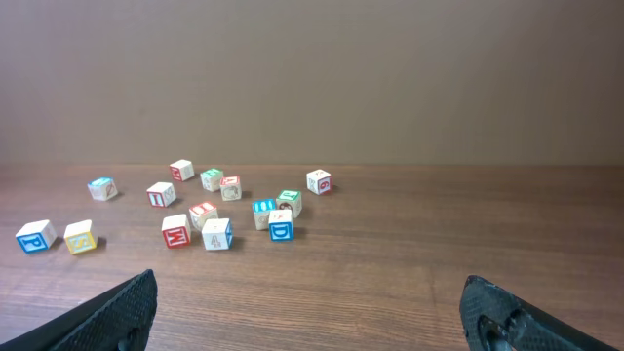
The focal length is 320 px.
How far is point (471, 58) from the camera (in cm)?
51.8
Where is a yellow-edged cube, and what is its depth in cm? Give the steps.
Location: (81, 242)
Endpoints: (76, 222), (84, 250)
Size in pixels = √((84 - 76)² + (250 - 222)²) = 29 px
Real size ≈ 4.1 cm
Distance = focal length × real size / size in pixels = 320 × 4.1 / 29 = 45.2 cm
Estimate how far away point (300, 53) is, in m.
0.553
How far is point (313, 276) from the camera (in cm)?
35.9
